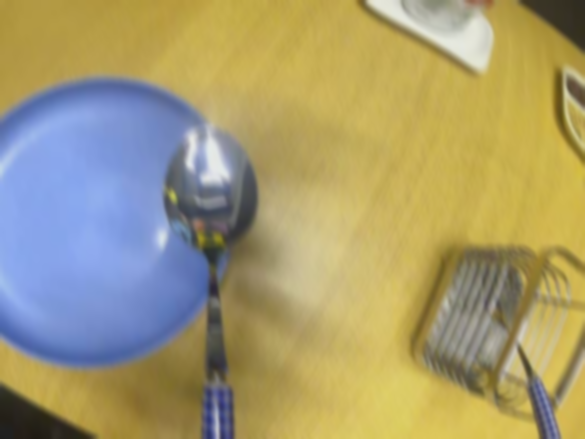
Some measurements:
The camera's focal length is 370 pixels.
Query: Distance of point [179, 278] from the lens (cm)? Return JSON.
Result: {"estimate_cm": 22.0}
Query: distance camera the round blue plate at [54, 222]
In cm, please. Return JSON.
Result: {"estimate_cm": 21.5}
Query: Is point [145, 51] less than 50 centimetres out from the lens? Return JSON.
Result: {"estimate": true}
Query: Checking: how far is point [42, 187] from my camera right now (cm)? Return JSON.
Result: {"estimate_cm": 21.5}
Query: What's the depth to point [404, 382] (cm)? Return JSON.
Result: {"estimate_cm": 24.4}
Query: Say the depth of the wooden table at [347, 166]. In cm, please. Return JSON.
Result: {"estimate_cm": 25.9}
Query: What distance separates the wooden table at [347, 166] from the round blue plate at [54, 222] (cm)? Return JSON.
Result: {"estimate_cm": 20.6}
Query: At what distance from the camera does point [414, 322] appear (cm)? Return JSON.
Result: {"estimate_cm": 25.2}
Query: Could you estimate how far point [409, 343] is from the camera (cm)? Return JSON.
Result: {"estimate_cm": 24.9}
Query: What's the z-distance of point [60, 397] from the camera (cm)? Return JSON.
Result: {"estimate_cm": 20.1}
